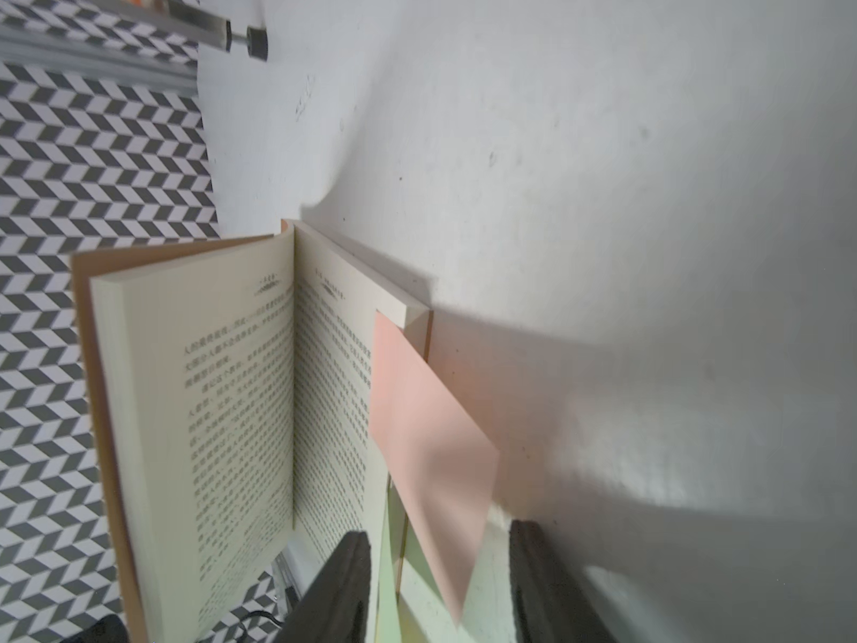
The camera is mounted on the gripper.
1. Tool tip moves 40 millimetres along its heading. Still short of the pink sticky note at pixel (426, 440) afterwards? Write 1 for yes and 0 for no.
0
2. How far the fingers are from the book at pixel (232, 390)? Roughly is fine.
~101 millimetres
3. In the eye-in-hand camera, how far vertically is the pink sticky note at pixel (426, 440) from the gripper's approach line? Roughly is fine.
up by 11 millimetres
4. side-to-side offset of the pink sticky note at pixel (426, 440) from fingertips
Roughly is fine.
right by 7 millimetres
